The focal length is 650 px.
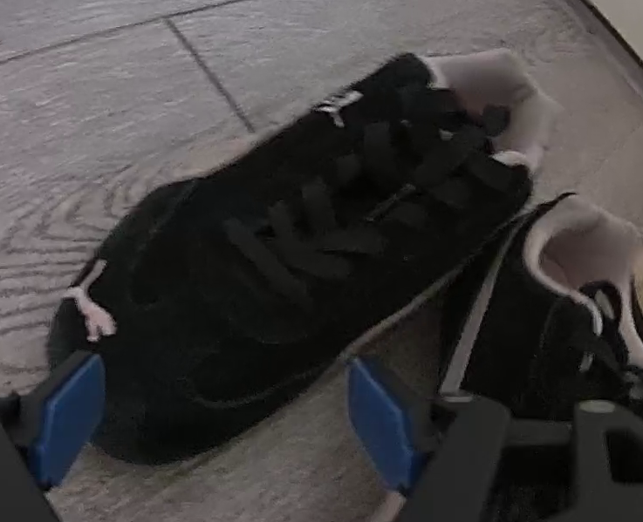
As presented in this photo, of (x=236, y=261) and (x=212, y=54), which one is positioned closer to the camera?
(x=236, y=261)

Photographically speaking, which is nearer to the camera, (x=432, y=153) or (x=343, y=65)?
(x=432, y=153)

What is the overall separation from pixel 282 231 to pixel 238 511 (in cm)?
10.0

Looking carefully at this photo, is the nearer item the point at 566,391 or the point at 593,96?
the point at 566,391

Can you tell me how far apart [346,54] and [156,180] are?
15.1 cm

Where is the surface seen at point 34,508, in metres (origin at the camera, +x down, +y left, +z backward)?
(0.029, 0.031, -0.065)

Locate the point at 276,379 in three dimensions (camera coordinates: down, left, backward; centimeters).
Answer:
(3.8, 1.4, -20.6)

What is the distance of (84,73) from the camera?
0.274m

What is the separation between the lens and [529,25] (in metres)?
0.477

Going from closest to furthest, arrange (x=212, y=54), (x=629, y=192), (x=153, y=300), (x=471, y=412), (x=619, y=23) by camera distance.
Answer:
(x=471, y=412) → (x=153, y=300) → (x=212, y=54) → (x=629, y=192) → (x=619, y=23)

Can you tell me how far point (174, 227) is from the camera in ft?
0.707

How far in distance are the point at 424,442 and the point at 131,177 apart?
0.656 feet

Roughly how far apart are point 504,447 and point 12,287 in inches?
7.41

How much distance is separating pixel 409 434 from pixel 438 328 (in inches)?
7.78

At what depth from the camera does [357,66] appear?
0.358 m

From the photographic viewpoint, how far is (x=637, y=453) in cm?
8.5

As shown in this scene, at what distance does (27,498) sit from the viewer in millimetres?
67

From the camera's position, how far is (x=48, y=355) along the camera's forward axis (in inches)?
8.01

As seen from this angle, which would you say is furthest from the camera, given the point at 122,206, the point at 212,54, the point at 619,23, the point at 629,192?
the point at 619,23

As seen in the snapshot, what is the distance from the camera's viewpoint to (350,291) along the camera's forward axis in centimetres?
21.2

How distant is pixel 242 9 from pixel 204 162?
112mm

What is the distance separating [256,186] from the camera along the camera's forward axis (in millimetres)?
224

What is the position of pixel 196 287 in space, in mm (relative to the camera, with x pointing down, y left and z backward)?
(9, 40, -206)
